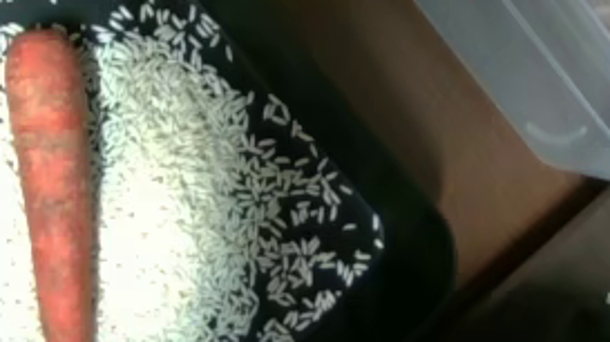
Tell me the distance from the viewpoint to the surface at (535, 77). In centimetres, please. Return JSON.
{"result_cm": 28.8}
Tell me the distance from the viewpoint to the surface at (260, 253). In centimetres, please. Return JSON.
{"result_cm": 30.1}
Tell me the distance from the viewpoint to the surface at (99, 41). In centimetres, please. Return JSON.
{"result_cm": 27.0}
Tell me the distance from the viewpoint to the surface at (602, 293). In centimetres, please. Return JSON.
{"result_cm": 36.1}
